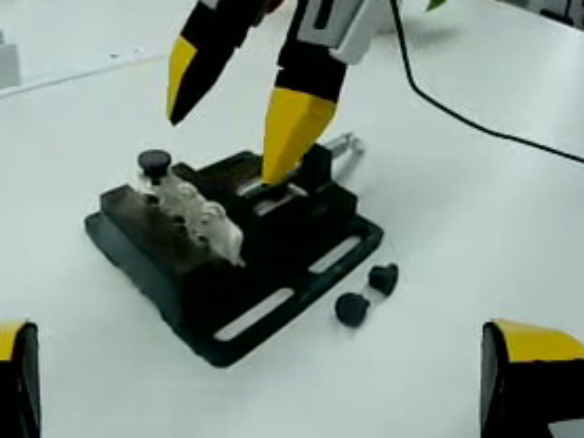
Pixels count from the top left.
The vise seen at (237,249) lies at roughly 225 mm from the camera.
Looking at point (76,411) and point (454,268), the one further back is point (454,268).
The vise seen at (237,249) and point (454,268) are 153 mm apart.
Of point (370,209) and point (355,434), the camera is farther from point (370,209).
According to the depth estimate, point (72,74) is 458 mm from the camera.
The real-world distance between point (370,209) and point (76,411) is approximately 240 mm.
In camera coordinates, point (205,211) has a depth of 222 mm.
